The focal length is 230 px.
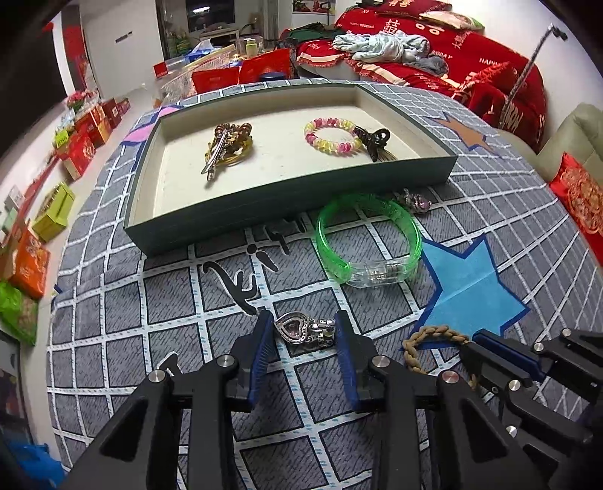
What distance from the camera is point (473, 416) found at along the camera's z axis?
4.6 centimetres

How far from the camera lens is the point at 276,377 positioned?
111mm

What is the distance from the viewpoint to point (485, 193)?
0.663ft

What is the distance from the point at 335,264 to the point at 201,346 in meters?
0.092

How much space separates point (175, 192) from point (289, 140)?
0.127 metres

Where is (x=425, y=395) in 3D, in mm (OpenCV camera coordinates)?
(42, 48, 63)

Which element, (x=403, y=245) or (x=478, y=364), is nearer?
(x=478, y=364)

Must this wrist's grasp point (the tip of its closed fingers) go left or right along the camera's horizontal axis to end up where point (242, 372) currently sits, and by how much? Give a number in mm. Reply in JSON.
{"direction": "left", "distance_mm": 22}

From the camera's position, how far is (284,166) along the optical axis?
0.197m

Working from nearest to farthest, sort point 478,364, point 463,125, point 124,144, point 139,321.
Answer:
point 478,364 → point 139,321 → point 124,144 → point 463,125

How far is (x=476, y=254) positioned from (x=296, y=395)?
17.3 cm

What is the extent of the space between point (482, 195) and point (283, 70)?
2.576 ft

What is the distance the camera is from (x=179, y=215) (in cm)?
12.7

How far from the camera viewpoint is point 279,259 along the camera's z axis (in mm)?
149

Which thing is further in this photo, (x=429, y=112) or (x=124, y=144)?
(x=429, y=112)

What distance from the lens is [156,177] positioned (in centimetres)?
19.3

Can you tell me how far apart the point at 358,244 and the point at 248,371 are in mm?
112

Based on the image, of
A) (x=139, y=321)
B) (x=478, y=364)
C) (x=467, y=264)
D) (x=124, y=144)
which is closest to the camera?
(x=478, y=364)

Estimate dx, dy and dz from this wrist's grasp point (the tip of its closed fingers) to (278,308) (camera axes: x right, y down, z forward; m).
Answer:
(-0.015, -0.006, 0.002)

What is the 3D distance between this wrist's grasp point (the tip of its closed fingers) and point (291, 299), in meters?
0.014

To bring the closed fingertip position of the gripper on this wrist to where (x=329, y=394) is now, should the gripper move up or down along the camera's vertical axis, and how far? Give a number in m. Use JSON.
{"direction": "down", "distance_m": 0.037}

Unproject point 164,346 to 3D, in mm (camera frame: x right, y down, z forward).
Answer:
(-84, 54, 115)

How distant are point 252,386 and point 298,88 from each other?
337 mm

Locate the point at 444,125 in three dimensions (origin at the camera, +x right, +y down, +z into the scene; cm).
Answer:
(23.9, -22.6, 29.5)

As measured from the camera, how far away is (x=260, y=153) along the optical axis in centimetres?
20.8

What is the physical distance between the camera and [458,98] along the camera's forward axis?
24.92 inches

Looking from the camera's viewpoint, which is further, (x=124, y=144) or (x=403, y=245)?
(x=124, y=144)
